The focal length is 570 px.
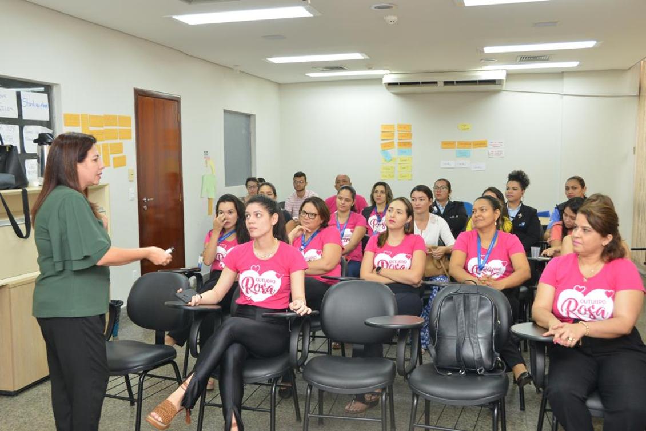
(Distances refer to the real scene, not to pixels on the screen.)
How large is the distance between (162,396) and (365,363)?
1514mm

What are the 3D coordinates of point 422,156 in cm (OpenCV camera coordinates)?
(160, -94, 925)

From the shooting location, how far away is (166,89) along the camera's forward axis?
21.3 feet

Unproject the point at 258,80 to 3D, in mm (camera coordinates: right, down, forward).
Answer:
(-1008, -2101, 8922)

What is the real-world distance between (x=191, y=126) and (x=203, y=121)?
0.31 metres

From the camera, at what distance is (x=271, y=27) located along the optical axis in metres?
5.44

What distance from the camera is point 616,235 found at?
278 cm

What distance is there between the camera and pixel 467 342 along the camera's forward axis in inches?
113

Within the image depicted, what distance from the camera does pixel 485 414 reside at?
3.43 m

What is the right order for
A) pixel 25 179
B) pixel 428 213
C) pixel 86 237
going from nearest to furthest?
pixel 86 237, pixel 25 179, pixel 428 213

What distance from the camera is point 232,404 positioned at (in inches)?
110

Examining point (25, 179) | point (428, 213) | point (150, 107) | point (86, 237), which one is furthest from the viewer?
point (150, 107)

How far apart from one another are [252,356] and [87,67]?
11.7ft

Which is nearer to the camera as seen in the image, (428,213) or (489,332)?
(489,332)

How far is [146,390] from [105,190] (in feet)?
5.24

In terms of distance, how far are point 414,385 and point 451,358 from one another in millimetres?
263

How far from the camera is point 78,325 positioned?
239cm

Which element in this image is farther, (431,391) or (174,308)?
(174,308)

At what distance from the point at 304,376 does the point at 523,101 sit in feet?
23.5

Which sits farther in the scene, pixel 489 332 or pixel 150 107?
pixel 150 107

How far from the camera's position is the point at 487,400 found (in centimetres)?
262

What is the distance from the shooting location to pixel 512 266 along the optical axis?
388cm

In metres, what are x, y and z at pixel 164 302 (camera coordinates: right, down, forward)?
(-0.89, 0.49, 3.24)
